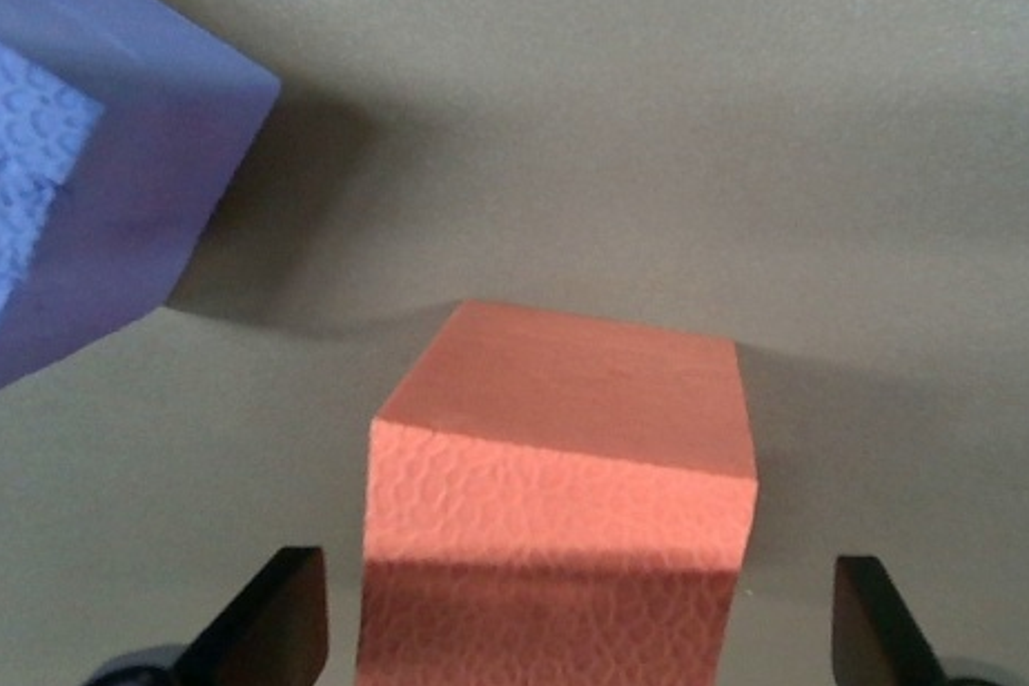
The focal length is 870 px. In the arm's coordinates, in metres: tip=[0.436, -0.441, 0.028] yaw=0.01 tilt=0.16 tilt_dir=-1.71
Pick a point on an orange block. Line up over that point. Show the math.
Orange block: at (560, 562)
Where the gripper would land: (580, 598)
Offset right in the picture ≈ 0.000 m
Offset up in the picture ≈ 0.025 m
Picture right, in the arm's axes = (cos(yaw), sin(yaw)) = (cos(0.01), sin(0.01)) = (1.000, 0.010)
Picture up, in the arm's axes = (-sin(yaw), cos(yaw)) = (-0.010, 1.000)
Move = offset right × picture right + offset up × picture up = 0.000 × (1.000, 0.010) + 0.025 × (-0.010, 1.000) = (0.000, 0.025) m
Target = tip + move = (0.436, -0.441) + (0.000, 0.025) = (0.436, -0.416) m
Length of the move = √(0.000² + 0.025²) = 0.025 m
Already lined up (within 0.02 m)? 0.025 ≥ 0.02, so no
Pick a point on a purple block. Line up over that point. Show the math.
Purple block: at (50, 230)
Where the gripper would land: (580, 598)
Offset right in the picture ≈ -0.073 m
Offset up in the picture ≈ 0.077 m
Picture right, in the arm's axes = (cos(yaw), sin(yaw)) = (cos(0.01), sin(0.01)) = (1.000, 0.010)
Picture up, in the arm's axes = (-sin(yaw), cos(yaw)) = (-0.010, 1.000)
Move = offset right × picture right + offset up × picture up = -0.073 × (1.000, 0.010) + 0.077 × (-0.010, 1.000) = (-0.074, 0.076) m
Target = tip + move = (0.436, -0.441) + (-0.074, 0.076) = (0.362, -0.365) m
Length of the move = √((-0.074)² + 0.076²) = 0.106 m
Already lined up (within 0.02 m)? 0.106 ≥ 0.02, so no
